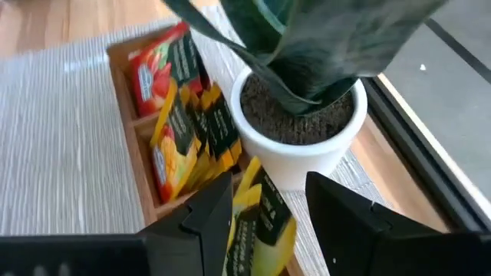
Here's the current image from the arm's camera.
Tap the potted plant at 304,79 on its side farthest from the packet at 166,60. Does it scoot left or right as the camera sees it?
left

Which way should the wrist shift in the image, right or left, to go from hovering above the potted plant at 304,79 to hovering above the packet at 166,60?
left

